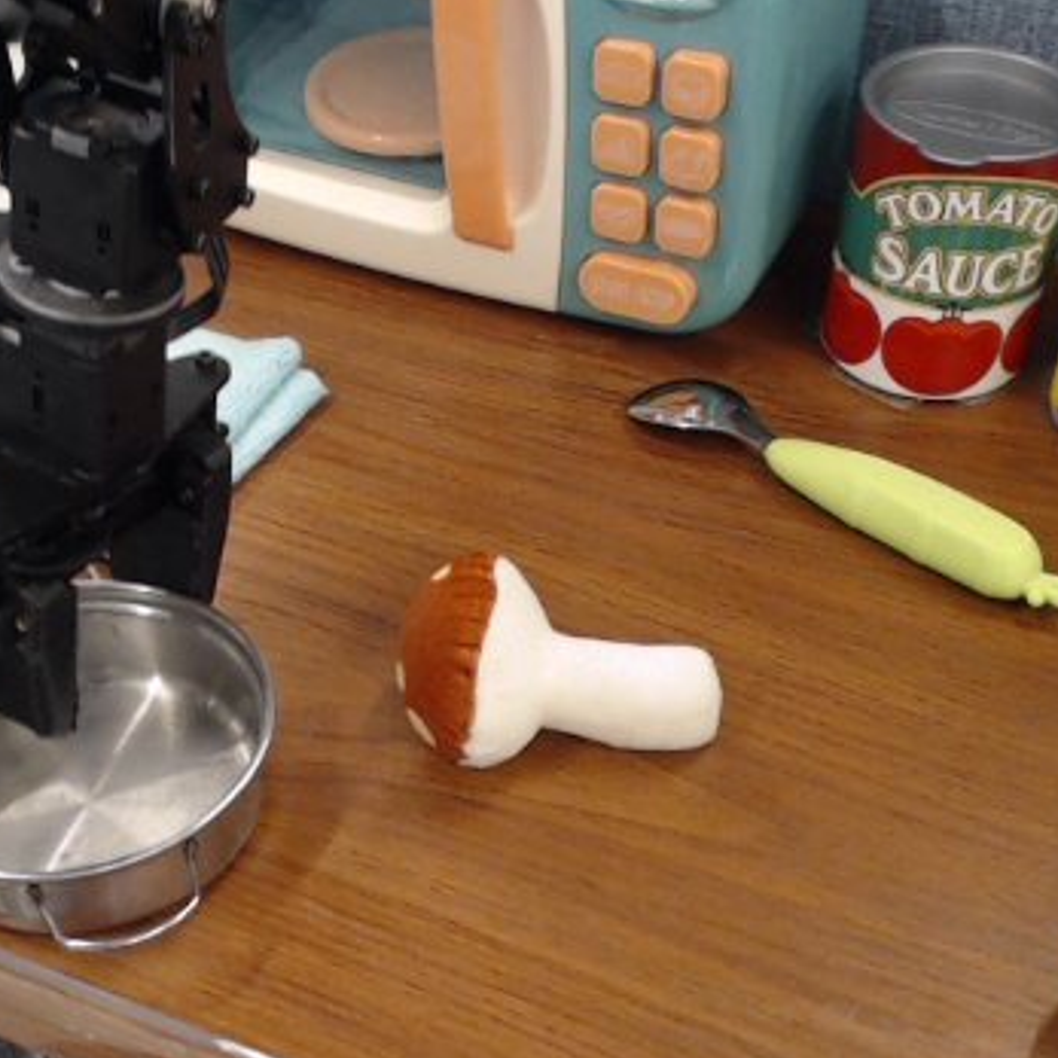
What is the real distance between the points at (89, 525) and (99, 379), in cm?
4.6
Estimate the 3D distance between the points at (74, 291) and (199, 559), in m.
0.098
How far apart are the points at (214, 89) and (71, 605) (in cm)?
11.8
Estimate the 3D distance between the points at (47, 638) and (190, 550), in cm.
6.6
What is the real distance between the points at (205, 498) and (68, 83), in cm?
10.9
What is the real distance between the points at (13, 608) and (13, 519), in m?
0.021
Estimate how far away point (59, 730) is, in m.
0.445
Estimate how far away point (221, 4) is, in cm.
36.5
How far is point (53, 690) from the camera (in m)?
0.432
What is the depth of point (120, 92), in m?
0.388
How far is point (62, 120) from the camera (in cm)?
37.4
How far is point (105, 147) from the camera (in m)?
0.369
